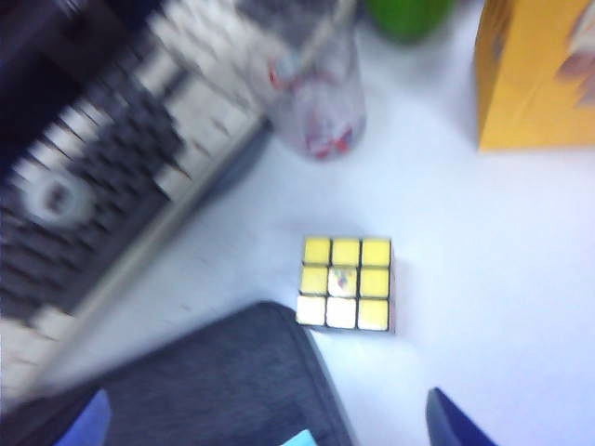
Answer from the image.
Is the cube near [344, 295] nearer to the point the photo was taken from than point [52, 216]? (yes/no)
Yes.
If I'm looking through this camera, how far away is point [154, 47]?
37.5 centimetres.
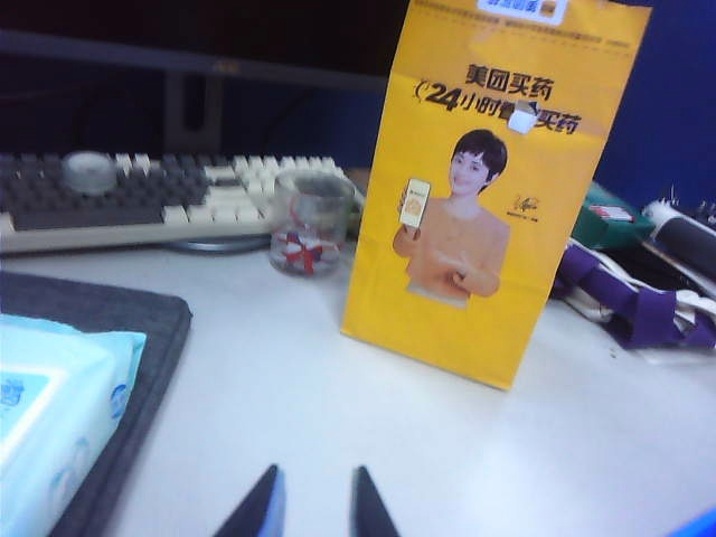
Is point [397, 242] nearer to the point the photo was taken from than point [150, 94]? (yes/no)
Yes.
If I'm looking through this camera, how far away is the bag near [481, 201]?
36.2 centimetres.
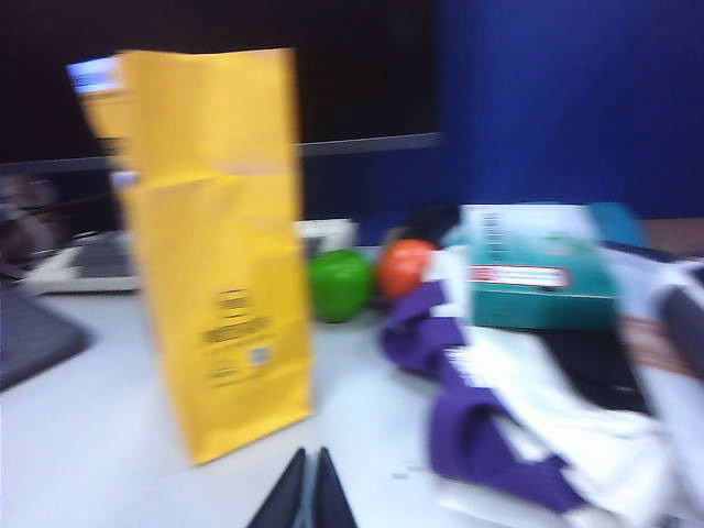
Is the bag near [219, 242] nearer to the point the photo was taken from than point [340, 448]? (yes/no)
Yes.
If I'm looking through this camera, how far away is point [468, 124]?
66.9 centimetres.
